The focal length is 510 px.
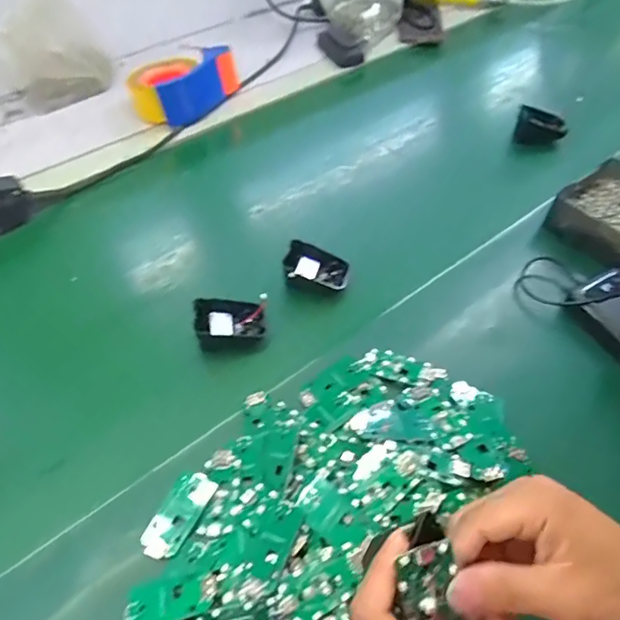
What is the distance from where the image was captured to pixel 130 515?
402mm

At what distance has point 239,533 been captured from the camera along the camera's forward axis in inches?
14.94

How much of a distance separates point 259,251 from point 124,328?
1.285ft

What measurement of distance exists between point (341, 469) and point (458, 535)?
0.471 feet

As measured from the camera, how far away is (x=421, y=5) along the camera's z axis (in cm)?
98.8

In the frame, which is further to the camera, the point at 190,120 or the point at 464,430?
the point at 190,120

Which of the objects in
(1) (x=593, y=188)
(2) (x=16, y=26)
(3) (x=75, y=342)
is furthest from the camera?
(3) (x=75, y=342)

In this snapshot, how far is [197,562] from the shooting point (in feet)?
1.216

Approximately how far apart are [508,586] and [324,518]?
0.461 feet

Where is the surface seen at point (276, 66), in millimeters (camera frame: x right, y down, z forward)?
(-63, -457, 954)

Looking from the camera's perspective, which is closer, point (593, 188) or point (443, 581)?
point (443, 581)

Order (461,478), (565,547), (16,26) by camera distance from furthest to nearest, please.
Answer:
(16,26), (461,478), (565,547)

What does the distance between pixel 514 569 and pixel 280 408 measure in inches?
9.01

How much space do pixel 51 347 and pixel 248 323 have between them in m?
0.662

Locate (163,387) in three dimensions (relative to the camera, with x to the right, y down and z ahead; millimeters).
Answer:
(-314, 166, 1091)

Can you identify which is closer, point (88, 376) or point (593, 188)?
point (593, 188)

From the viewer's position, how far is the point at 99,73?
31.00 inches

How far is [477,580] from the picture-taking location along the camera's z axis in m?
0.261

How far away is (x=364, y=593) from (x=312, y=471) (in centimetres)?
14.6

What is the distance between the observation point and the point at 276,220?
1.250 meters

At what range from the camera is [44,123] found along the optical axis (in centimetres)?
75.0

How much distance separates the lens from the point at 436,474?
0.383 metres

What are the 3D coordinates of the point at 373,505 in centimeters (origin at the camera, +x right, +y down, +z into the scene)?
(4.6, 14.2, 37.0)
